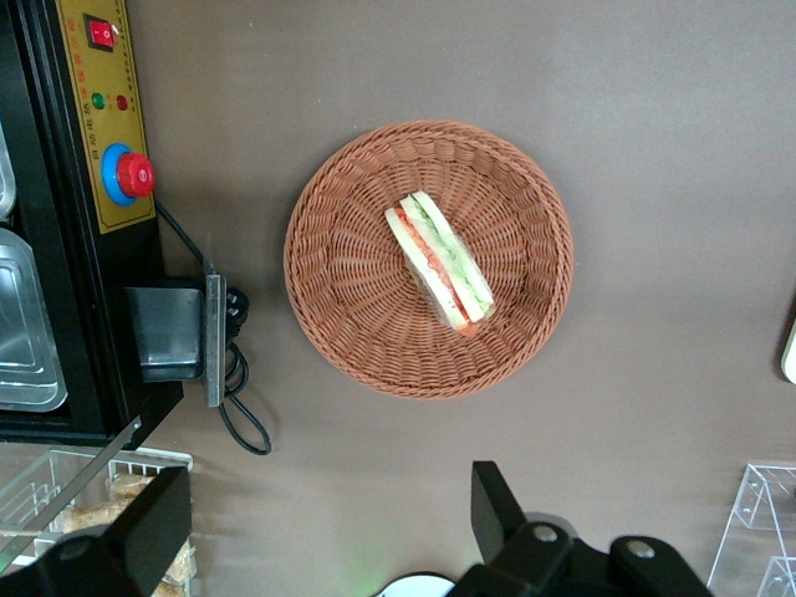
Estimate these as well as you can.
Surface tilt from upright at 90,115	2°
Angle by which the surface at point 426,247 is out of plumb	49°
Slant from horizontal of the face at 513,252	6°
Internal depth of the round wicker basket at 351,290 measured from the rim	4.4 centimeters
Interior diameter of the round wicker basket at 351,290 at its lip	27.2 centimeters
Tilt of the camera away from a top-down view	20°
